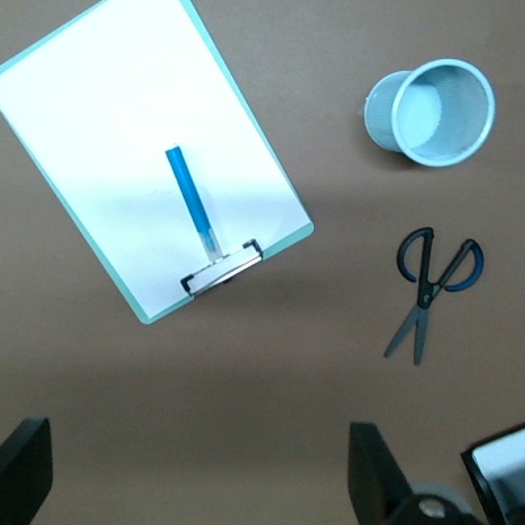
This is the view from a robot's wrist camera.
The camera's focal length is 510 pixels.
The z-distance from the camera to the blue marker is 533 millimeters.
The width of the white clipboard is 222 millimeters.
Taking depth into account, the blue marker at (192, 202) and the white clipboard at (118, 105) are 124 millimeters apart.
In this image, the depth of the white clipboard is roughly 518 millimeters.
